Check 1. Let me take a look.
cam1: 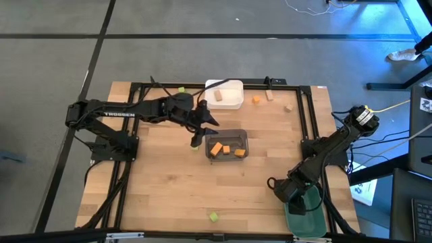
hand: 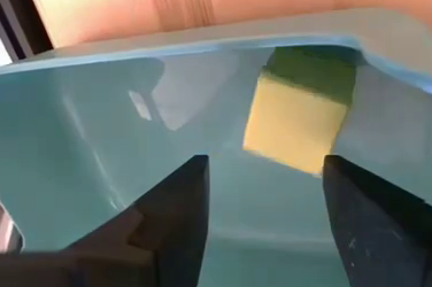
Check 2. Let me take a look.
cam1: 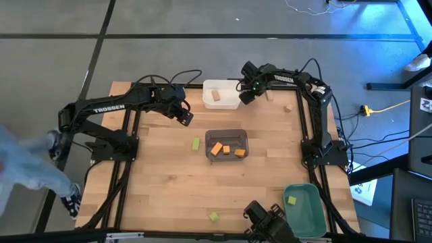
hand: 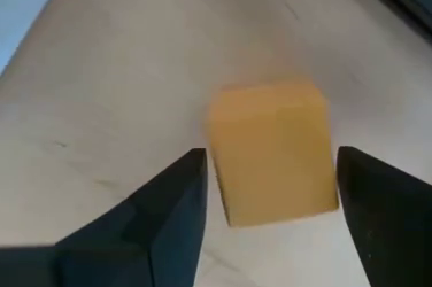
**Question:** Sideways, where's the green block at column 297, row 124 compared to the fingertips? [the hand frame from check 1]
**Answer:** 0.8 cm right

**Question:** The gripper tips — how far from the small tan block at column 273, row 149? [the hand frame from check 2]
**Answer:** 1.4 cm

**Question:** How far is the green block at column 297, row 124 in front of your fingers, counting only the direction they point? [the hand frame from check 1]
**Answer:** 1.4 cm

